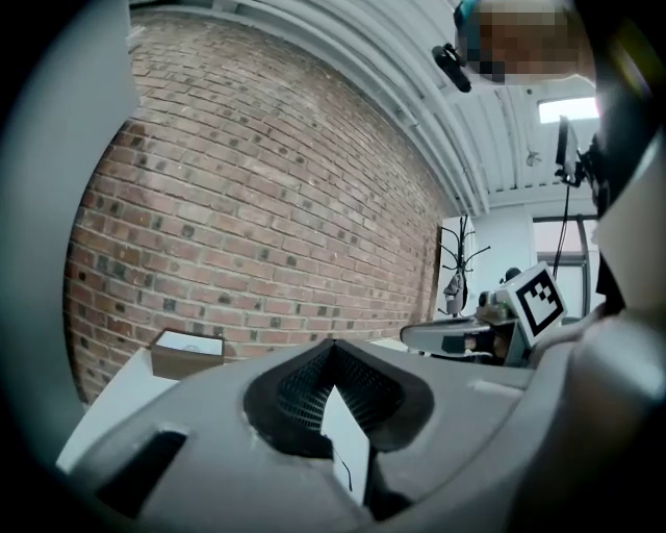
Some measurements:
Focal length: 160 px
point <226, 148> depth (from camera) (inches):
16.3
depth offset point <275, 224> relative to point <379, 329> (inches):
-13.9
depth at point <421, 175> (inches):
49.9
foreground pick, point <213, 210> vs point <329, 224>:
point <213, 210>
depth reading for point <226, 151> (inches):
16.4
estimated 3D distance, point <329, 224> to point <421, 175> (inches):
49.1
